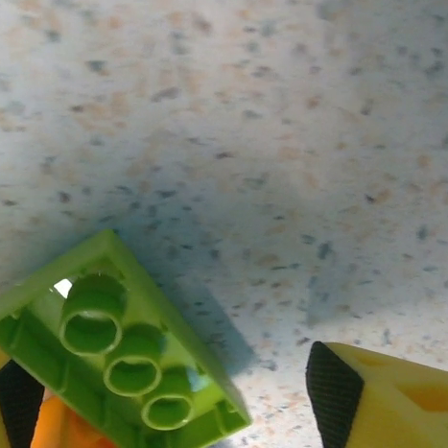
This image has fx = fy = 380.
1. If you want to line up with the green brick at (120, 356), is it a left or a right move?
left
